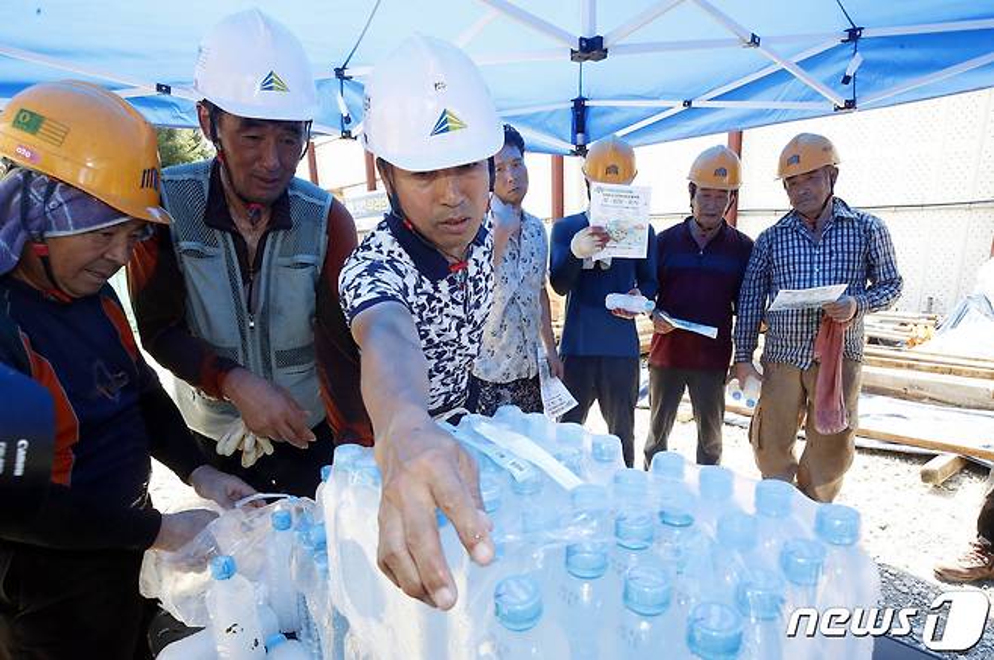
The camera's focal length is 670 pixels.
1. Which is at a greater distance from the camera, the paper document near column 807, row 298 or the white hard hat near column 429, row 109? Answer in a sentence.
The paper document is further away.
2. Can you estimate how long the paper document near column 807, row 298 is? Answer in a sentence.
I'd say 0.9 feet.
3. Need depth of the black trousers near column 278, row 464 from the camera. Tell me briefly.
5.4 feet.
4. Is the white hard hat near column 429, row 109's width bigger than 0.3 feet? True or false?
True.
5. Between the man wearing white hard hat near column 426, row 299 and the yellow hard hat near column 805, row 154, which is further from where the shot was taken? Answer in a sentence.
It would be the yellow hard hat.
